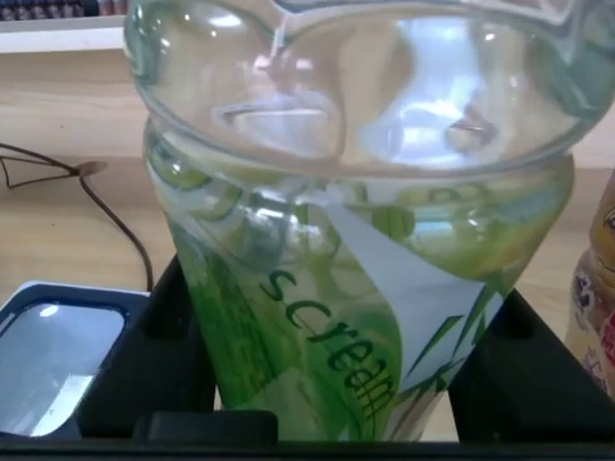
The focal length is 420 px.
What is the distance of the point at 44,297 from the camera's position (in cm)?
22.5

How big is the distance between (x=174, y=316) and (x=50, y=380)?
14.2 cm

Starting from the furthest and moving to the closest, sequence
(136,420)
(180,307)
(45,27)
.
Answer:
(45,27)
(180,307)
(136,420)

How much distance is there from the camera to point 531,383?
7.2 centimetres

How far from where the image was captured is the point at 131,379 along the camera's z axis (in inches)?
2.80

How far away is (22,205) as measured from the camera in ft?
1.507

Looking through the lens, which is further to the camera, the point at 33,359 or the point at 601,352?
the point at 33,359

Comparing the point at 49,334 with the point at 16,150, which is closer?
the point at 49,334

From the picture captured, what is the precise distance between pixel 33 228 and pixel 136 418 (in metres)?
0.433

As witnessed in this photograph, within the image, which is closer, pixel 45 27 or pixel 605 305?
pixel 605 305

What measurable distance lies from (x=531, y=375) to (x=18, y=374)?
213mm

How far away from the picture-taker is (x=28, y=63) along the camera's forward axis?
1.650ft

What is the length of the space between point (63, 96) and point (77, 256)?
27.0 centimetres

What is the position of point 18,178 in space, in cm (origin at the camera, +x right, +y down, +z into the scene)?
(-36.6, -6.6, 51.5)

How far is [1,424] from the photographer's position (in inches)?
6.76

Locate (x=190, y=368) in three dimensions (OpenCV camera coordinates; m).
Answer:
(-0.021, 0.025, 0.075)

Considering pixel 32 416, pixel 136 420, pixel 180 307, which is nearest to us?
pixel 136 420

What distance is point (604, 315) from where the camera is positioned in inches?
4.45

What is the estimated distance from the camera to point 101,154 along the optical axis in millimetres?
563

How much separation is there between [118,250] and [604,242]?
0.365 metres

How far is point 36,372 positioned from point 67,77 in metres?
0.442

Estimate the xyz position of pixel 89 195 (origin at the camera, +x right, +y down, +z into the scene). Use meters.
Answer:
(-0.251, -0.041, 0.471)

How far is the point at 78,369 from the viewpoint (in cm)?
19.1
